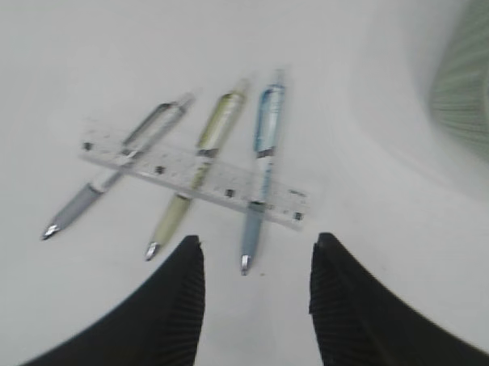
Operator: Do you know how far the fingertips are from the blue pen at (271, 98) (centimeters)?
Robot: Roughly 17.0 centimeters.
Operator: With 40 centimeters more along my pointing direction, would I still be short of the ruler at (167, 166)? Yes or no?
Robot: no
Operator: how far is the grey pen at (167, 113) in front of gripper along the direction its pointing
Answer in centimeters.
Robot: 16.6 centimeters along the approach axis.
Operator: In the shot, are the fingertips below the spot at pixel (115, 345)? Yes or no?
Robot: No.
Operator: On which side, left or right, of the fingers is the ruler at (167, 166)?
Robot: Should be left.
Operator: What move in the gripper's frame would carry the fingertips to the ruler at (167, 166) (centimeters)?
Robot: Move 6.1 centimeters to the left, 4.6 centimeters down and 15.9 centimeters forward.
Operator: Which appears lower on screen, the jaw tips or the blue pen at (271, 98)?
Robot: In the photo, the jaw tips appear lower than the blue pen at (271, 98).
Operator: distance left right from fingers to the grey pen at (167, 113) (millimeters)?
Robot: Around 58 millimeters to the left.
